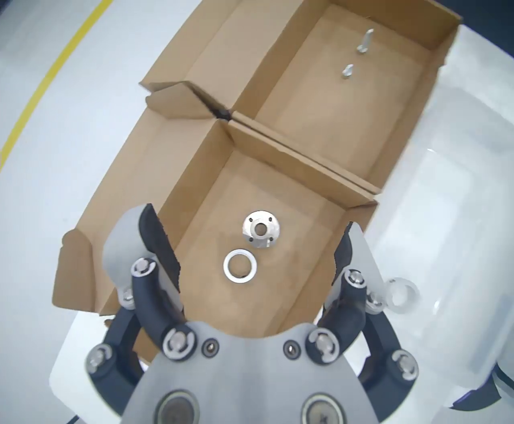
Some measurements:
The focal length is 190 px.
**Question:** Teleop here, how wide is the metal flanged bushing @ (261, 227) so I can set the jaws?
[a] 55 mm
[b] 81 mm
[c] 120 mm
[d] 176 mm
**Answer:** a

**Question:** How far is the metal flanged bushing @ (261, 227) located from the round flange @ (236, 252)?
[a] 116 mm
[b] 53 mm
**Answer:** b

